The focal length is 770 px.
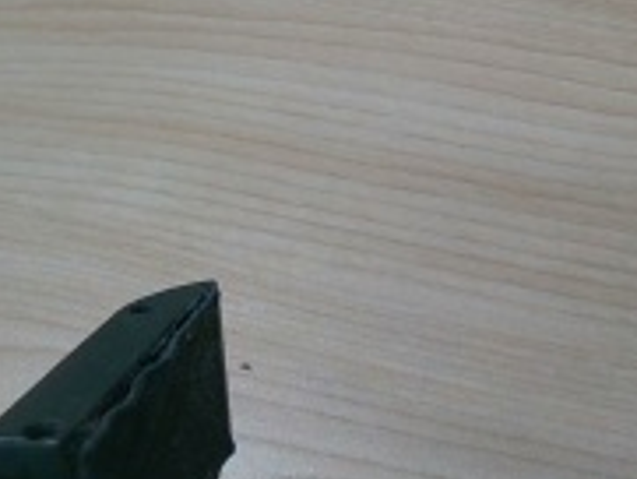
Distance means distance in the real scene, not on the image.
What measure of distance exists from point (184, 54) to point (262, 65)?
0.93 inches

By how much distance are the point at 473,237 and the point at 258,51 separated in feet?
0.291

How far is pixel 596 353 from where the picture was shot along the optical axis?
0.456ft

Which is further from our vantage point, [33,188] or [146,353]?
[33,188]

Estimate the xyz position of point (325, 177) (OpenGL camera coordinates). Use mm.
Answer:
(2, 14, -182)

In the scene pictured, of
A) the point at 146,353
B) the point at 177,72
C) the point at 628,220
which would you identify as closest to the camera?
the point at 146,353

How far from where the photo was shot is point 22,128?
0.215 meters

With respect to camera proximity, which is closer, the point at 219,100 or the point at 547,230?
the point at 547,230

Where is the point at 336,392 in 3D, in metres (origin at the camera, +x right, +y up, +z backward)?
(0.004, -0.029, -0.147)

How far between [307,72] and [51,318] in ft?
0.288

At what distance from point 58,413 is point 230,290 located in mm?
99

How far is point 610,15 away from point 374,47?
0.064 meters

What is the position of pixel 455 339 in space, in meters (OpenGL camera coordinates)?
(0.027, -0.020, -0.148)

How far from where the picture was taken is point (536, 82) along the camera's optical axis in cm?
18.7

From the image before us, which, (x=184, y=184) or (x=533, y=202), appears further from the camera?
(x=184, y=184)

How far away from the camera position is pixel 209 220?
7.16 inches

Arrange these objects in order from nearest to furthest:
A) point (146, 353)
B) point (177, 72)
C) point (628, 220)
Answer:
point (146, 353)
point (628, 220)
point (177, 72)

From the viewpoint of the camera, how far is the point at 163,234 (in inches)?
7.16

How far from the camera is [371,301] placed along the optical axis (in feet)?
0.518

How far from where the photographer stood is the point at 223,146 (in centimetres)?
19.6

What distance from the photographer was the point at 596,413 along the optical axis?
13.2 centimetres

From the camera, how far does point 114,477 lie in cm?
7.1
